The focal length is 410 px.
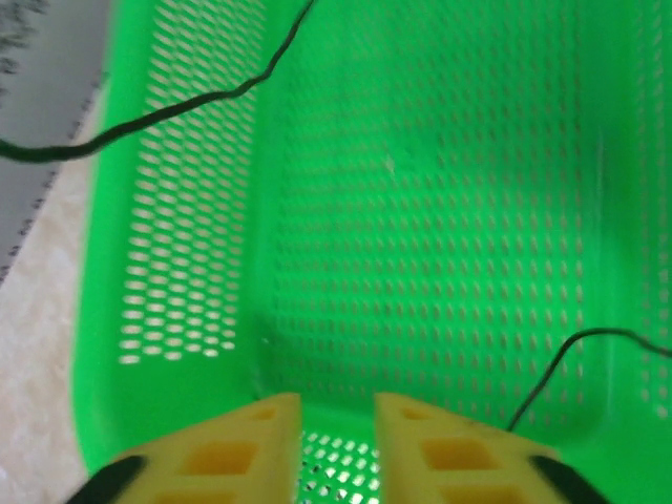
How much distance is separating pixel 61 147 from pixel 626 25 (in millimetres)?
478

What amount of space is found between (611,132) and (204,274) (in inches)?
8.71

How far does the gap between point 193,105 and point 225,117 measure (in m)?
0.023

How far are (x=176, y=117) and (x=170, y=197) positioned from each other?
44 mm

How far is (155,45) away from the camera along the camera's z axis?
0.212m

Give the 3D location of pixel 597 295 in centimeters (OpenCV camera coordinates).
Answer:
(12.1, 1.8, 18.9)

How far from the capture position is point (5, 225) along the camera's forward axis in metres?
0.424

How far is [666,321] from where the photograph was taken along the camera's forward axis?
0.514 ft

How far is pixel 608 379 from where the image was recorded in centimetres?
18.3

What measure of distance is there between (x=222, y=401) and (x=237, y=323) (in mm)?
46

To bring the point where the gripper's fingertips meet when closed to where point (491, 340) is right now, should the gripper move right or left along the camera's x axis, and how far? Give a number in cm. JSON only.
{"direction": "right", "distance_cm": 7.7}

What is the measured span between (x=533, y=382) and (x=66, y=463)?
348 mm

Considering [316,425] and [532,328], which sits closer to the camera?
[532,328]

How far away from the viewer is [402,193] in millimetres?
234

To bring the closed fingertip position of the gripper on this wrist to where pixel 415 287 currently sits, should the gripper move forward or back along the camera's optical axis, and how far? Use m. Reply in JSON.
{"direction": "forward", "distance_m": 0.132}

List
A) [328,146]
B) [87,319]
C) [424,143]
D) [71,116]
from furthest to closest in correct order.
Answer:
[71,116]
[328,146]
[424,143]
[87,319]

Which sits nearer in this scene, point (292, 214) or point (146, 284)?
point (146, 284)

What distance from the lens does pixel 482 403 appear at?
20.5cm

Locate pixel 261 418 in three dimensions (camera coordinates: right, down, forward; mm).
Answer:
(-14, 31, 78)

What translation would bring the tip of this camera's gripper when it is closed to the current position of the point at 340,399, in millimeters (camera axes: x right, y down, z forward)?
(2, 46, 142)

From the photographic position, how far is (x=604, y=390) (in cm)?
18.4

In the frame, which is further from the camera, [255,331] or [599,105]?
[255,331]

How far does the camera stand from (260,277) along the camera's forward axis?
26.5 centimetres

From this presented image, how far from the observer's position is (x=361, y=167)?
0.808 ft

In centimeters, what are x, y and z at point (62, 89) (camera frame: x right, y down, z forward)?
(-26.8, -16.3, 40.0)

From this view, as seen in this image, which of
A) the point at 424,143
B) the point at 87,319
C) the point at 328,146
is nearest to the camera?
the point at 87,319

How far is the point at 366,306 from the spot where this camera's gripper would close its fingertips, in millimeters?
143
